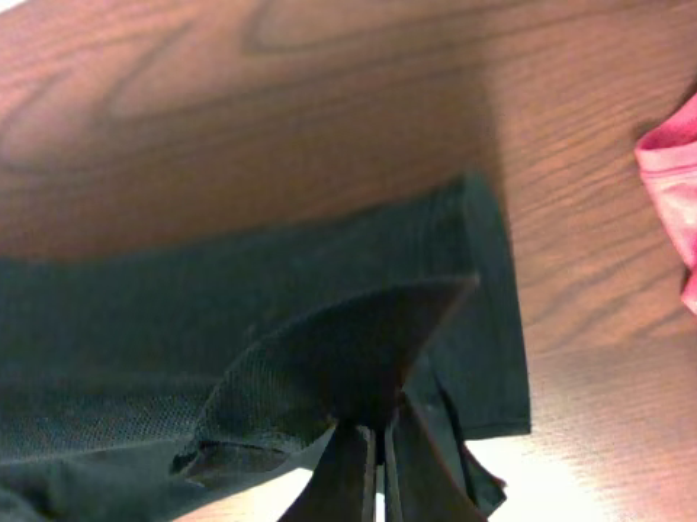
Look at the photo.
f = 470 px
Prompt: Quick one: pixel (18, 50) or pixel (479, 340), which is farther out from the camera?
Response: pixel (18, 50)

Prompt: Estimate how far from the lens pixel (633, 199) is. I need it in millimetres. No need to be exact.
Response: 276 millimetres

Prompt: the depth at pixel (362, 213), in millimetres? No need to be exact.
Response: 324 millimetres

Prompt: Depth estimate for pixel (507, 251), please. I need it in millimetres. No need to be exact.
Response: 300 millimetres

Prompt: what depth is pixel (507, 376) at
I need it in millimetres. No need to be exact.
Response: 307 millimetres

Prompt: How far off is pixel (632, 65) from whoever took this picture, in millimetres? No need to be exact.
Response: 267 millimetres

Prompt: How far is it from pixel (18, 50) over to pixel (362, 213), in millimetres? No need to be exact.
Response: 305 millimetres

